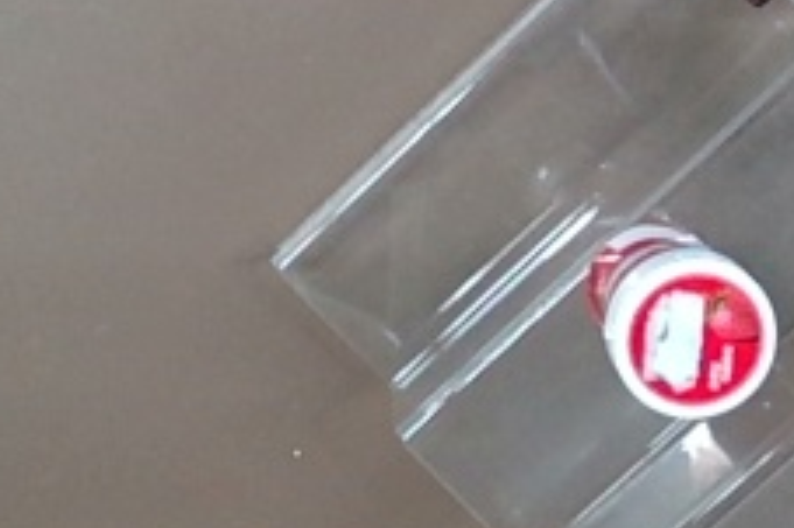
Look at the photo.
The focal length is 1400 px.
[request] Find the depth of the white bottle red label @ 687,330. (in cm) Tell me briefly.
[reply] Maybe 41.2 centimetres.
